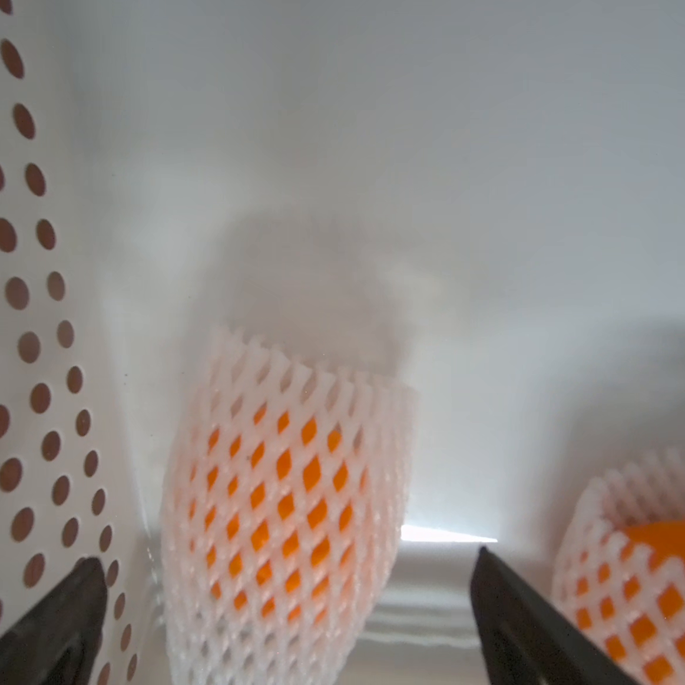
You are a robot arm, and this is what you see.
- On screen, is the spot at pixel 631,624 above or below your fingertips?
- In the shot, the spot at pixel 631,624 is below the fingertips.
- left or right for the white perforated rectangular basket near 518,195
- For the white perforated rectangular basket near 518,195, it's right.
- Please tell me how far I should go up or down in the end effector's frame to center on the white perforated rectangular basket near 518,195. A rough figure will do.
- Estimate: 7cm up.
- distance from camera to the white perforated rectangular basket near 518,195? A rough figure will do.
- Roughly 12cm.
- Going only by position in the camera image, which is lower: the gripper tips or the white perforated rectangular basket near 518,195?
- The gripper tips are lower in the camera image.
